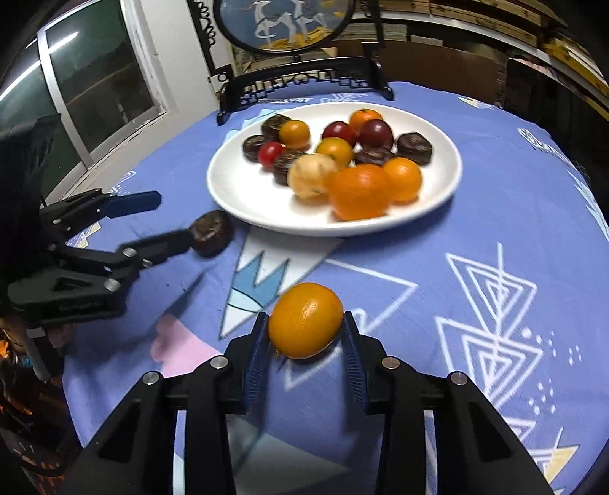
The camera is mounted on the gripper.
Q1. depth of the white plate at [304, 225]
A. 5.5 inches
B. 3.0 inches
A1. A.

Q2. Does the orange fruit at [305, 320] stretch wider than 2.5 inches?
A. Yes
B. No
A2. B.

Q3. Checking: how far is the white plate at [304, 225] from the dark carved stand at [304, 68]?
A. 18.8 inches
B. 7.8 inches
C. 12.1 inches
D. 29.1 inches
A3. A.

